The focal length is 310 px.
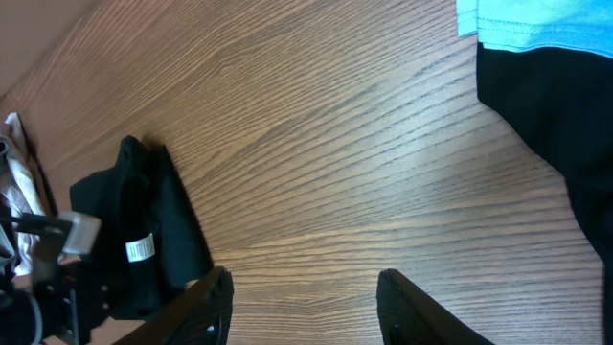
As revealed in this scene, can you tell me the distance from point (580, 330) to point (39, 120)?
78.0 cm

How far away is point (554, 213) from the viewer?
23.0cm

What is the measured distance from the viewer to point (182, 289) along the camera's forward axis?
417mm

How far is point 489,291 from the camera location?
0.260 meters

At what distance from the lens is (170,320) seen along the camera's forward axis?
0.200 feet

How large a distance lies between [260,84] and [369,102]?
0.120m

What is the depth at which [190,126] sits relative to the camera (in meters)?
0.384

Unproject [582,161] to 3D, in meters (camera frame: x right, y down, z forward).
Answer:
(0.184, -0.006, 0.202)

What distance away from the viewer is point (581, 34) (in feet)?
0.624

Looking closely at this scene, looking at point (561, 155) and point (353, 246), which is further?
point (353, 246)

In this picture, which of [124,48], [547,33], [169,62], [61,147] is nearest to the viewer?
[547,33]

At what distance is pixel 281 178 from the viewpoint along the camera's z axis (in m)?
0.337

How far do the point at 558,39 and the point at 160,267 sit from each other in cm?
46.8

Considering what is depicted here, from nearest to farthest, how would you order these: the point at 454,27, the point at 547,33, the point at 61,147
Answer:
the point at 547,33, the point at 454,27, the point at 61,147

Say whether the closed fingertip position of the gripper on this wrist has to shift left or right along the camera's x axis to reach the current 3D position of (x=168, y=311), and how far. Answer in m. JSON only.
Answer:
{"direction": "left", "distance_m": 0.028}

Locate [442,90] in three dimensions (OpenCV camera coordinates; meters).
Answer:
(0.113, -0.065, 0.250)

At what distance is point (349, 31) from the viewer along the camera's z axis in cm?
27.6

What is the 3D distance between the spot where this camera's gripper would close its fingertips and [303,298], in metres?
0.279

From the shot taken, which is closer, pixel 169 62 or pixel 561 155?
pixel 561 155

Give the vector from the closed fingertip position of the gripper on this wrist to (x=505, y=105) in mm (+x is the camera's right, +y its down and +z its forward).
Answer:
(143, -81, 124)

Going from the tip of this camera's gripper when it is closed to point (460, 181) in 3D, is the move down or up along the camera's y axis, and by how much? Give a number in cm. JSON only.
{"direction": "up", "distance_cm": 2.6}

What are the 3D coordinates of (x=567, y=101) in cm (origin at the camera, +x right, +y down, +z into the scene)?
(17.0, -4.5, 19.8)

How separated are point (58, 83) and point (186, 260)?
0.371 meters

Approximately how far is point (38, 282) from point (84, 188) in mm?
160

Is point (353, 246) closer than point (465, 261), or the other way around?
point (465, 261)

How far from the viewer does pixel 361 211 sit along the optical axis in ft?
0.986

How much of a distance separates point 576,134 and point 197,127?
356 mm
